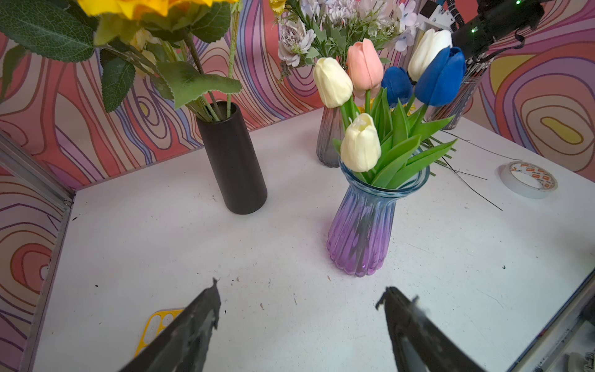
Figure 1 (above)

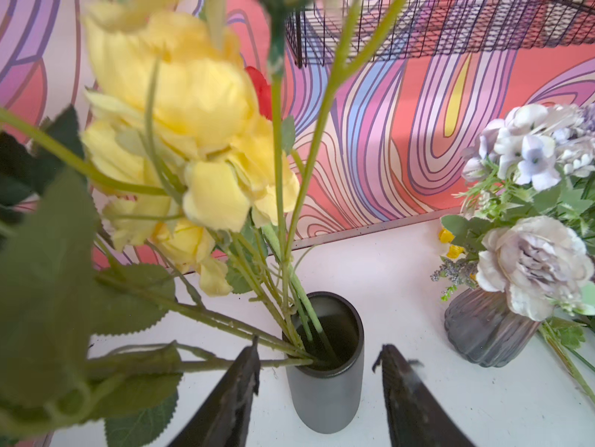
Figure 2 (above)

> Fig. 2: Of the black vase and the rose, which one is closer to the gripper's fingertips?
The rose
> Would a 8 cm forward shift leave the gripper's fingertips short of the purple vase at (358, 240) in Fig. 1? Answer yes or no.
Yes
